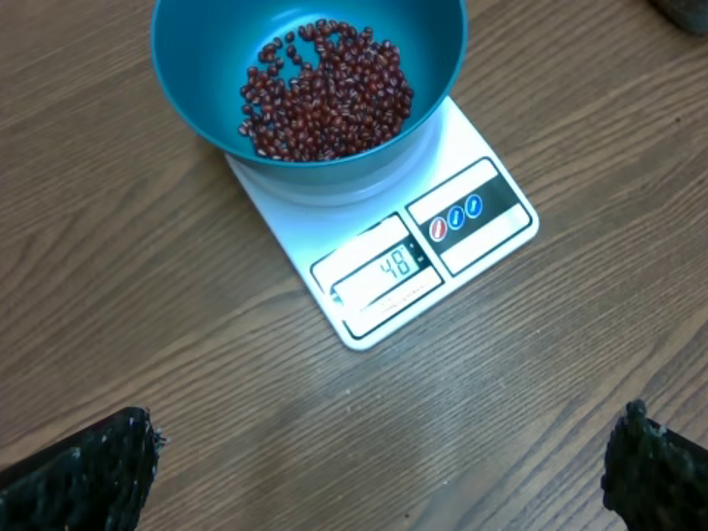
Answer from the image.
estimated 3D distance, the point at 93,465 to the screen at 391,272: 0.237 m
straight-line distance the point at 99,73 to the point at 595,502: 0.462 m
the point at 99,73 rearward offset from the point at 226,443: 0.079 m
